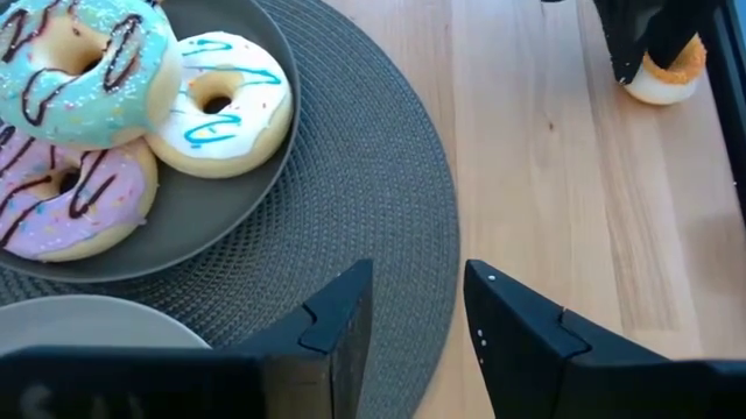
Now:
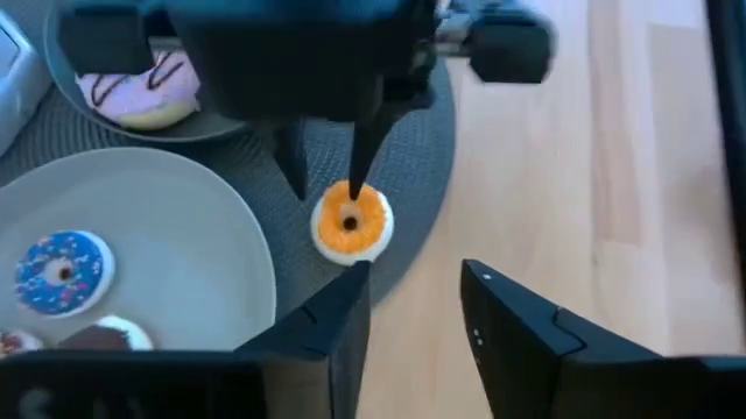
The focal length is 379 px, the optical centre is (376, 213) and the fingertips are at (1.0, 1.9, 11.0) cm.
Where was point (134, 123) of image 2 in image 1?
[56, 258]
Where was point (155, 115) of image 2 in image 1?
[83, 247]
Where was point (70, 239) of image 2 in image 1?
out of view
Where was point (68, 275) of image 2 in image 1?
out of view
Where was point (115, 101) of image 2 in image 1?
[27, 238]
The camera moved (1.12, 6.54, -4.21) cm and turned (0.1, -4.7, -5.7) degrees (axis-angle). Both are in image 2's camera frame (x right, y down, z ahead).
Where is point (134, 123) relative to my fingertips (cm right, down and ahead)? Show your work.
Match in image 1: (56, 258)
Lens distortion: small
Corrected for the turn = (56, 258) rotated by (-0.1, 4.7, 5.7) degrees = (103, 227)
Shift in y = 227 - 123 = 104 px
Pixels from centre = 227 - 213 = 14 px
Depth = (focal length * move down - pixels from centre * move ahead) / shift = (379 * 6.54 - 14 * (-4.21)) / 104 = (2478.66 - (-58.94)) / 104 = 2537.6 / 104 = 24.4 cm
Right of the camera ~ -15.8 cm
Down from the camera ~ -5.9 cm
Offset = (right, down, depth) - fingertips = (-15.8, -5.9, 24.4) - (1.0, 1.9, 11.0) = (-16.8, -7.8, 13.4) cm
If I closed now, would that point be between the fingertips? no
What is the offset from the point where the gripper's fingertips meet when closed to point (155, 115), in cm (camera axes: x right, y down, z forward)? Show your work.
Match in image 1: (83, 247)
Lens distortion: small
Corrected for the turn = (83, 247) rotated by (-0.1, 4.7, 5.7) degrees = (128, 220)
Shift in y = 220 - 115 = 105 px
Pixels from centre = 220 - 213 = 7 px
Depth = (focal length * move down - pixels from centre * move ahead) / shift = (379 * 6.54 - 7 * (-4.21)) / 105 = (2478.66 - (-29.47)) / 105 = 2508.13 / 105 = 23.9 cm
Right of the camera ~ -14.1 cm
Down from the camera ~ -6.3 cm
Offset = (right, down, depth) - fingertips = (-14.1, -6.3, 23.9) - (1.0, 1.9, 11.0) = (-15.1, -8.2, 12.9) cm
If I closed now, would that point be between the fingertips? no
